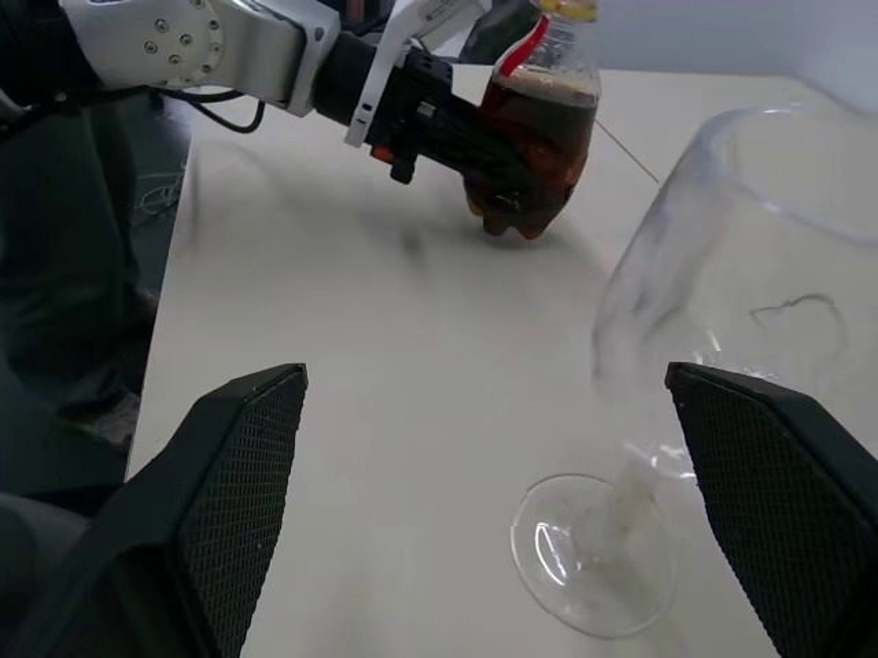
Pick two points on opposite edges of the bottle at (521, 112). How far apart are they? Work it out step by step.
Actual size: about 6.7 cm
Edge pixels: (482, 105), (592, 127)
Size in the image = sqrt((592 - 482)^2 + (127 - 105)^2) = 112 px
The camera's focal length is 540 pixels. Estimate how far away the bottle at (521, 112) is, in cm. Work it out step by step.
Depth = focal length * actual size / size in the image = 540 * 6.7 / 112 = 32.3 cm
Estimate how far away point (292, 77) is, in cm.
30.5
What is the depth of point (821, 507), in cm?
6.3
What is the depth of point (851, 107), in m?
0.658
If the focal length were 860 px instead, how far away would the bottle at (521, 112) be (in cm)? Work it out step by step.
Depth = focal length * actual size / size in the image = 860 * 6.7 / 112 = 51.4 cm
